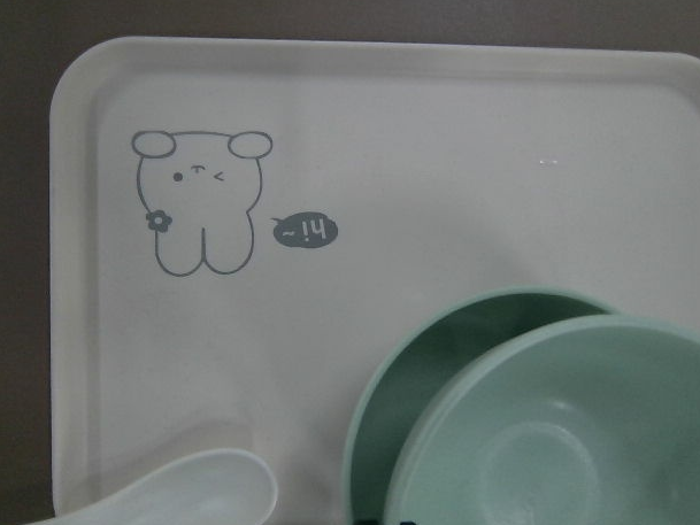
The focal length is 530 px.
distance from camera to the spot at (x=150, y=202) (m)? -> 0.230 meters
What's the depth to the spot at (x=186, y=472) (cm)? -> 21.8 centimeters
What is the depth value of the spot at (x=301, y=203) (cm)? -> 23.7 centimeters
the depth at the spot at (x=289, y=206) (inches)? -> 9.3 inches
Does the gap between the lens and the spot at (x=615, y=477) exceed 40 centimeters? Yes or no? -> no
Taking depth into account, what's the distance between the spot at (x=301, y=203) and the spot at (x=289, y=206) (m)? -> 0.006 meters
